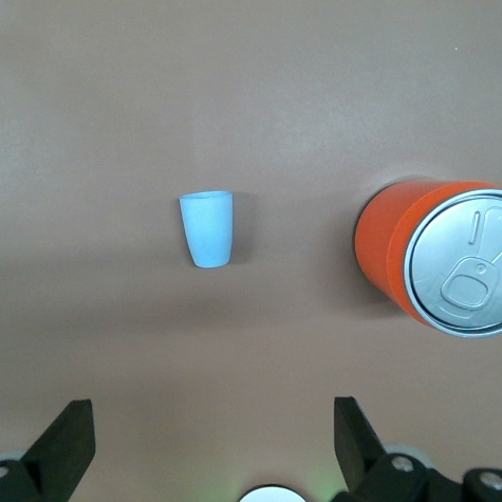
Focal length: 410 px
Prompt: Looking down the gripper's axis, how far ahead of the tips is the can seen at (463, 253)?
Response: 27.3 cm

Prompt: In the wrist image, what vertical offset does the light-blue cup seen at (207, 211) have from the end effector's pointing axis?
Response: 7.2 cm up

Prompt: remaining TCP advance to the light-blue cup seen at (207, 211)?
Response: 41.5 cm

Prompt: Which way is the light-blue cup seen at (207, 211), left or right of the gripper jaws?
Response: left

Prompt: What lateral correction lines the TCP up with the can seen at (463, 253)?
Response: 25.0 cm to the right

